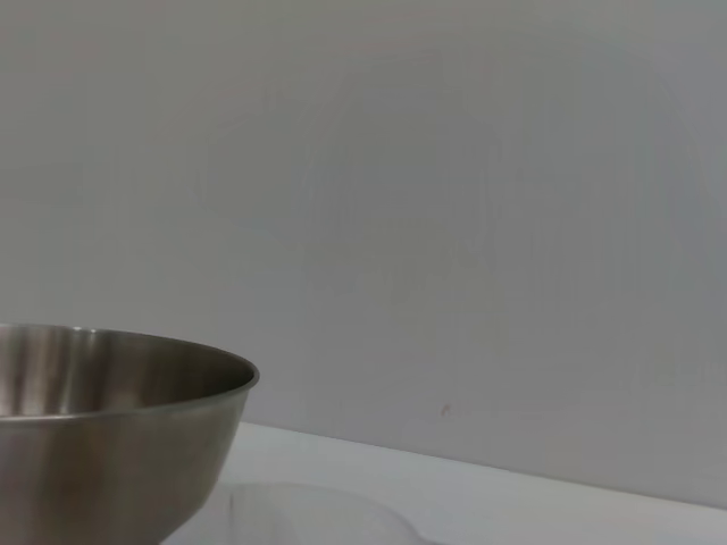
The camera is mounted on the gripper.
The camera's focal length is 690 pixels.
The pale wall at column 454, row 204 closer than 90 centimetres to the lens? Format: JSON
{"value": true}
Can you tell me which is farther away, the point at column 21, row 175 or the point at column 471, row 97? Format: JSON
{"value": "point at column 21, row 175"}
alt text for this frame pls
A shiny round bowl sits on a white surface in front of a plain pale wall.
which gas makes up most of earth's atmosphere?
Nitrogen
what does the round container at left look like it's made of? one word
Metal
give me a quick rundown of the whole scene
A rounded, open-topped bowl is cut off by the left edge of the frame, and a pale, partly see-through object sits at the bottom beside it. Both are on a white surface, with a plain grey-white wall filling most of the background.
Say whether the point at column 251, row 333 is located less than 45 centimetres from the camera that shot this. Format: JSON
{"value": false}
